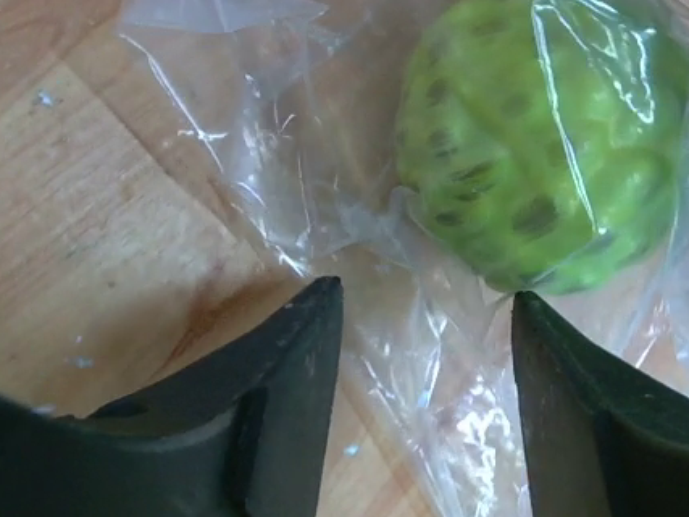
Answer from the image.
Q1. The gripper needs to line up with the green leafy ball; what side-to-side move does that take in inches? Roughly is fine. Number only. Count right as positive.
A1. 1

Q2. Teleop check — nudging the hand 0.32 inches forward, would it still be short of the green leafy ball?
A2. Yes.

